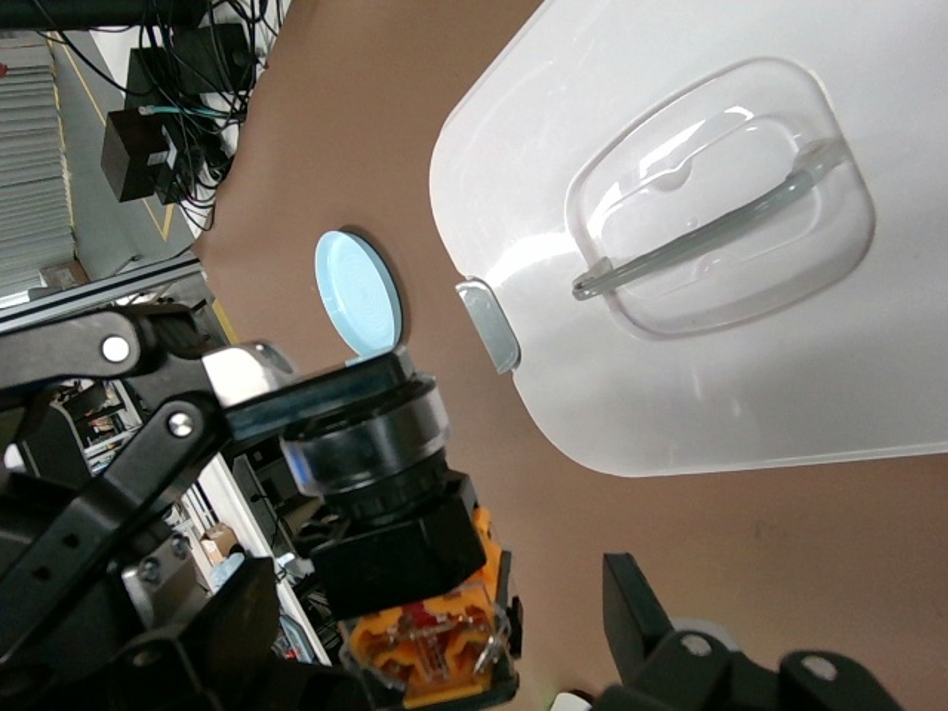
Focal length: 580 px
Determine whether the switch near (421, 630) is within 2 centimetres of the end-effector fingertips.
No.

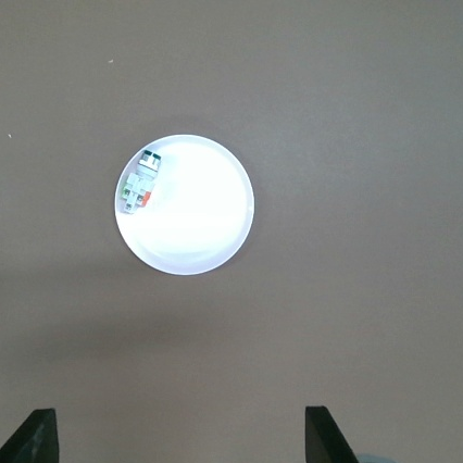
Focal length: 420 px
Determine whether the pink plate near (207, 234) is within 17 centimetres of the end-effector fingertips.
No.

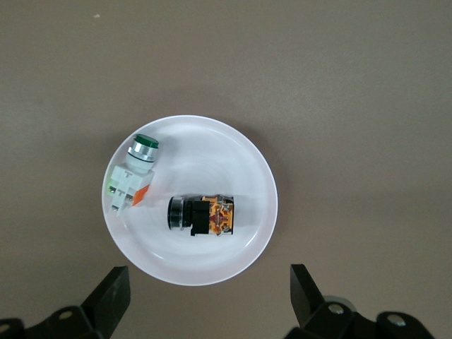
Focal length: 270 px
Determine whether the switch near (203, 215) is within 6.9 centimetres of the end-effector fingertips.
No.

